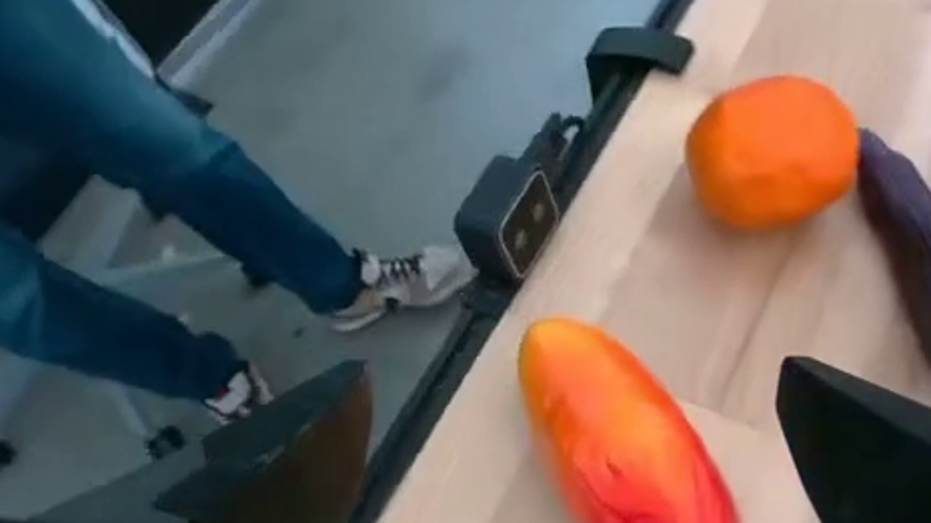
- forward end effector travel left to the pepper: 8.9 centimeters
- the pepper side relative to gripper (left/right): right
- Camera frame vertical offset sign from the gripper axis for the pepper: down
